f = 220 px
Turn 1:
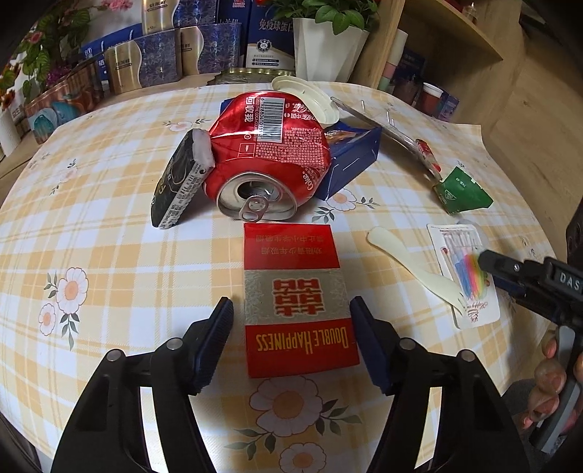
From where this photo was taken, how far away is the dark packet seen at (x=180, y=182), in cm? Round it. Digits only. 12
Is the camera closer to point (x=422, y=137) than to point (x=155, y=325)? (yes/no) No
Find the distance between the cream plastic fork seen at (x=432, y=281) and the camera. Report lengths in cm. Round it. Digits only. 16
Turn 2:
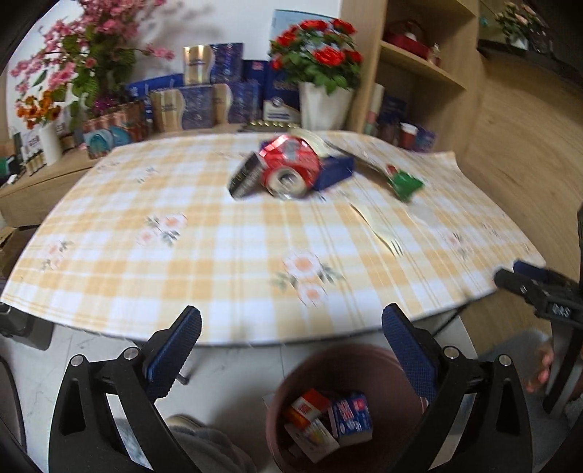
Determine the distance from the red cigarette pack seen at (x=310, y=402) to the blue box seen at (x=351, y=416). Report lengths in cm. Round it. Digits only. 9
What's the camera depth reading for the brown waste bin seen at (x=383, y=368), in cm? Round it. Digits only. 32
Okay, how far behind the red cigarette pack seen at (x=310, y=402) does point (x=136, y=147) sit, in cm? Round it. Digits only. 10
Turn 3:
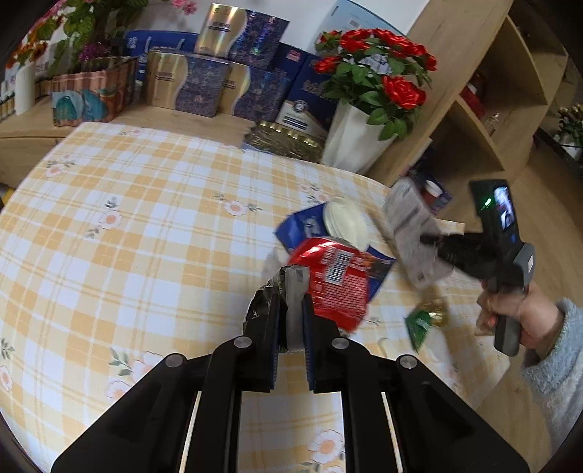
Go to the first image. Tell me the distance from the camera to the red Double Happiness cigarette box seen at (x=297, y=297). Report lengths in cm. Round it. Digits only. 11
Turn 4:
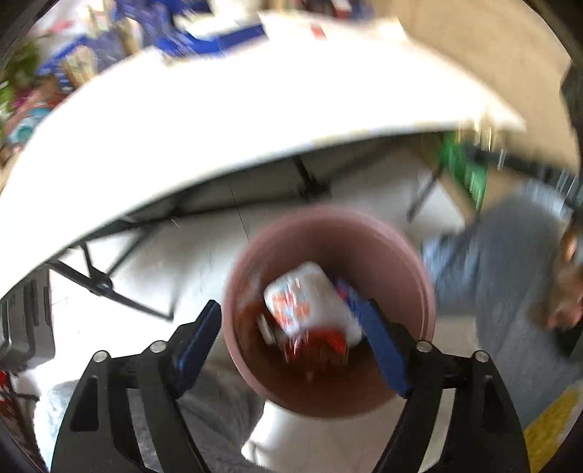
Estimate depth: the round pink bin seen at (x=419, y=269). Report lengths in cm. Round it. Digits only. 26
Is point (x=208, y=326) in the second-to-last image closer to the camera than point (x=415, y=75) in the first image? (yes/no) Yes
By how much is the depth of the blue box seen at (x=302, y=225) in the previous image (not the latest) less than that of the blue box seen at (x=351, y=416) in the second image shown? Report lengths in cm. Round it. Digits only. 6
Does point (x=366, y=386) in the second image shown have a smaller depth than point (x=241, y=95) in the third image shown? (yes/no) Yes
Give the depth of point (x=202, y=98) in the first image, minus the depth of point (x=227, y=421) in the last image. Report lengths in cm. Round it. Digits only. 10
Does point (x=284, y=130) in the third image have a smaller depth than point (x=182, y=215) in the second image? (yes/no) No
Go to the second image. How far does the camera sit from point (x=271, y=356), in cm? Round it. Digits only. 61
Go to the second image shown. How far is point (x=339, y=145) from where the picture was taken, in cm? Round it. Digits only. 56
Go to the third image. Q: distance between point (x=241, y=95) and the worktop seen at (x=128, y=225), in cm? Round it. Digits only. 51
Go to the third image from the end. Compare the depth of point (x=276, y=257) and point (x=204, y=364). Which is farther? point (x=204, y=364)
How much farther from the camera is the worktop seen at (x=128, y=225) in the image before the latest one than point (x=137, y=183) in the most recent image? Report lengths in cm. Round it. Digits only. 9
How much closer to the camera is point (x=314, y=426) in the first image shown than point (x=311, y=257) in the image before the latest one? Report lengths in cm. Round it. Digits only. 13
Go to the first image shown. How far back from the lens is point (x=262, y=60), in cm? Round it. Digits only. 51
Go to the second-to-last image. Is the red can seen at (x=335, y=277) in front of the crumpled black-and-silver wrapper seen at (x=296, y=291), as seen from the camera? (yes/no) No
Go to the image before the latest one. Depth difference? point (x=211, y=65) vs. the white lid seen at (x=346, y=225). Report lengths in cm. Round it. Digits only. 7
